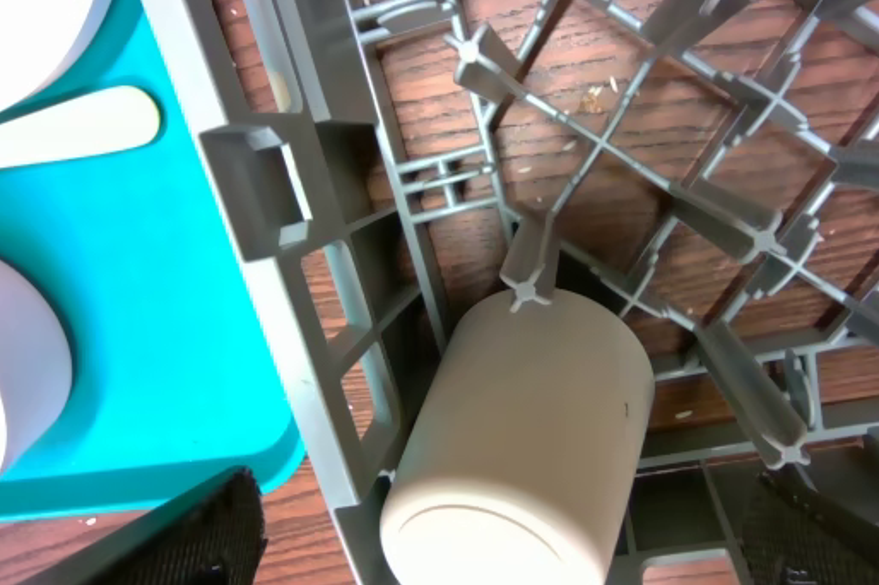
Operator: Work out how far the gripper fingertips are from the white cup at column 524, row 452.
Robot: 0.038 m
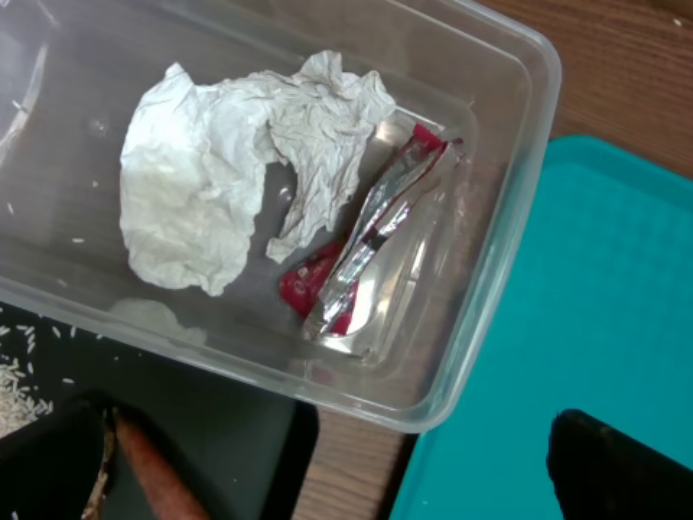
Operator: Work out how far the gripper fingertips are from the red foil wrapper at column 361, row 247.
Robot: 0.181 m
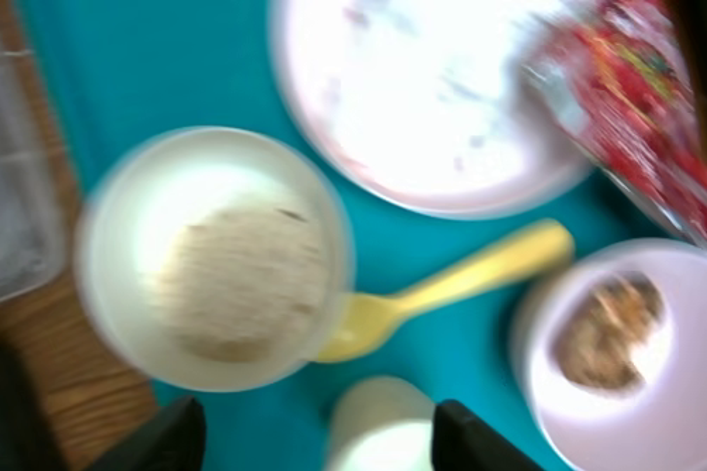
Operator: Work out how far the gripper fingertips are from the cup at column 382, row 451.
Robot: 0.099 m
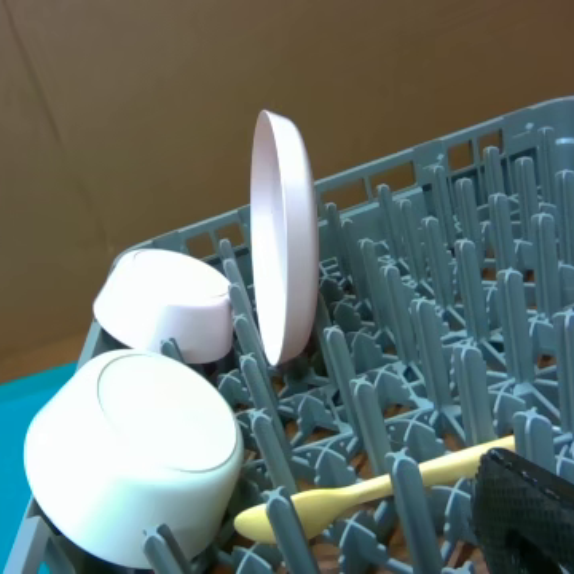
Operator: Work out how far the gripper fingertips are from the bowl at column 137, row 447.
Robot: 0.158 m
